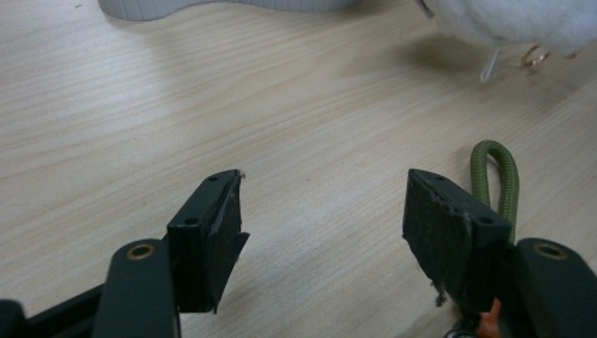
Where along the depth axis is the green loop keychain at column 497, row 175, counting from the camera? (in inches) Its depth is about 6.5 inches.
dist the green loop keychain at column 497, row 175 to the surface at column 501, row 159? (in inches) Around 0.4 inches.
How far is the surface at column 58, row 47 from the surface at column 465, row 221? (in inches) Looks like 9.4 inches.
